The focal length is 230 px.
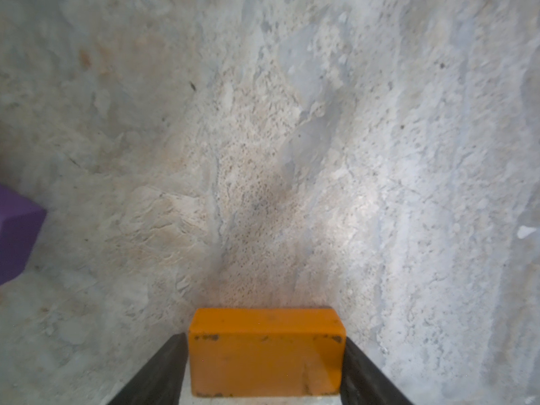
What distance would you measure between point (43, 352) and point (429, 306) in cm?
16.8

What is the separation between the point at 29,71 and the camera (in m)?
0.073

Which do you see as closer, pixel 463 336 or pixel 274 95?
pixel 274 95

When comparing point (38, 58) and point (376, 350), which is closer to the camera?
point (38, 58)

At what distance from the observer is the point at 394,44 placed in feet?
0.265

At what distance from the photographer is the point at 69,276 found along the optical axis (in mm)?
85

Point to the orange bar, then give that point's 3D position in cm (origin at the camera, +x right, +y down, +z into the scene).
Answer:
(265,353), at (-0.2, 5.1, 7.9)

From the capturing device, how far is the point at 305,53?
7.9 cm

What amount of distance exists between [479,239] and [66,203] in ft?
0.529

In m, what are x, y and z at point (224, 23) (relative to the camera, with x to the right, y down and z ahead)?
(-0.015, -0.054, 0.076)

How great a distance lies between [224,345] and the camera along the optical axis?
78 millimetres

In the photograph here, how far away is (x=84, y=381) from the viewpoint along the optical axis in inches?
3.65

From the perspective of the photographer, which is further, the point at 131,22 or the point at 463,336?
the point at 463,336

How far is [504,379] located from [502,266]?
5.6cm

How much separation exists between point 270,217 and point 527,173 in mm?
99

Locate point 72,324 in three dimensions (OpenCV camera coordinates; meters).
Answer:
(-0.083, 0.048, 0.088)

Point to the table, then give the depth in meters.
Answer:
(299, 140), 0.083 meters

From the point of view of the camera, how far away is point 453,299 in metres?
0.098

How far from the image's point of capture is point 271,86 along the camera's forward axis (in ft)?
0.262
